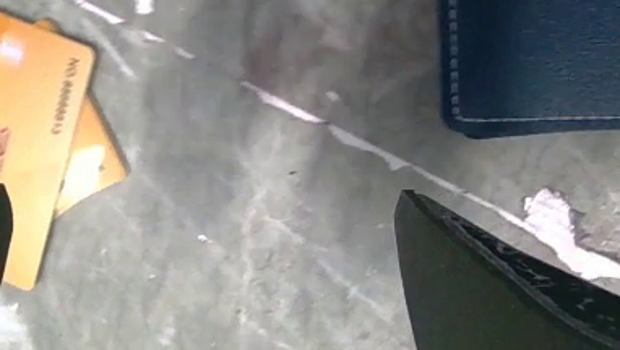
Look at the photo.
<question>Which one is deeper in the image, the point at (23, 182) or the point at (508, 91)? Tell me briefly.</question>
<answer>The point at (23, 182) lies farther out.</answer>
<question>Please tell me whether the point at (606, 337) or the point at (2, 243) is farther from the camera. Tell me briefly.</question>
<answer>It would be the point at (2, 243).</answer>
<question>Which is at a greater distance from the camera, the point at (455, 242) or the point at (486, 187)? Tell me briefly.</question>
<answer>Farther: the point at (486, 187)</answer>
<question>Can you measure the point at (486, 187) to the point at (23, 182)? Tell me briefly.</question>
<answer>They're about 14.0 cm apart.</answer>
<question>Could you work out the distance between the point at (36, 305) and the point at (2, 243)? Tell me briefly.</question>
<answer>Straight line: 9.8 cm.</answer>
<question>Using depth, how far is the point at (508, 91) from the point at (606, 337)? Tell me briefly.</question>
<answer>Somewhere around 10.0 cm.</answer>
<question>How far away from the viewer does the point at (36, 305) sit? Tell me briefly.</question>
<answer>The point at (36, 305) sits about 23.1 cm away.</answer>
